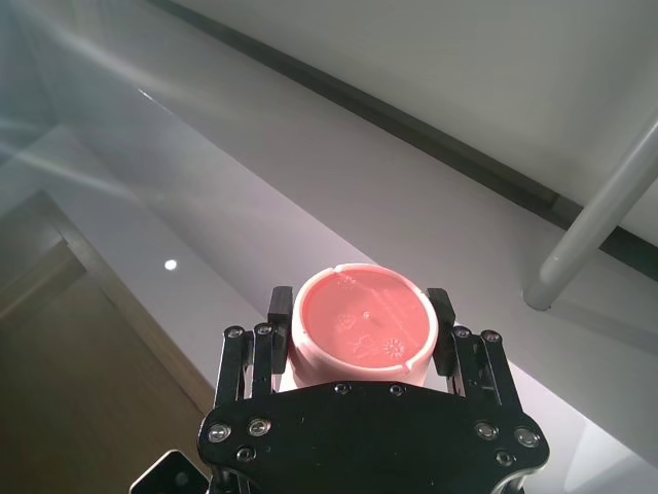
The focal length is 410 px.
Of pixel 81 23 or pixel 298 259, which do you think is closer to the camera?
pixel 298 259

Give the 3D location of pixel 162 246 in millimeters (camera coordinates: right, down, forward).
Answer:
(-594, -17, 1423)

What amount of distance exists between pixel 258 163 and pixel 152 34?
2.489ft

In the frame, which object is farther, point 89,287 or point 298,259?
point 89,287

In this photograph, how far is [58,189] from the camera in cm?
158.6

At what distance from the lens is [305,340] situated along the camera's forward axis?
0.473 ft

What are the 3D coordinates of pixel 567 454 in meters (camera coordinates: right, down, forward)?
(0.359, 0.310, 0.612)

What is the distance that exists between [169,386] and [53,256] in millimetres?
675

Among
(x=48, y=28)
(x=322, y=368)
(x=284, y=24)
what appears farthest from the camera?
(x=48, y=28)

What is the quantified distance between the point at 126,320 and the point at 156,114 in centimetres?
64.3

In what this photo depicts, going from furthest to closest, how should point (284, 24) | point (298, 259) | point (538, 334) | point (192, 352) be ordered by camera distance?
point (192, 352)
point (284, 24)
point (298, 259)
point (538, 334)

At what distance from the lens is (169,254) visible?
55.15 inches

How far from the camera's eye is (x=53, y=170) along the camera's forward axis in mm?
1650

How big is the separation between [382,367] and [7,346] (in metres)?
1.499

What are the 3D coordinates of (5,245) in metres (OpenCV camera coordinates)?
(-1.167, -0.021, 1.436)

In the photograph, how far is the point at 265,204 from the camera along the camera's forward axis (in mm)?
874

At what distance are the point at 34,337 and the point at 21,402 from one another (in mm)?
203

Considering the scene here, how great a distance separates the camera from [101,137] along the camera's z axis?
4.819 feet

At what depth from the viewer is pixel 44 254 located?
55.70 inches

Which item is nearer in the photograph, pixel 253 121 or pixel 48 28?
pixel 253 121

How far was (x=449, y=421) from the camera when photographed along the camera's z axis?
10.9 centimetres

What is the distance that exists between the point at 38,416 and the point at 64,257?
1.774 feet

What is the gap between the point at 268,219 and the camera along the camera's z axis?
0.898 meters
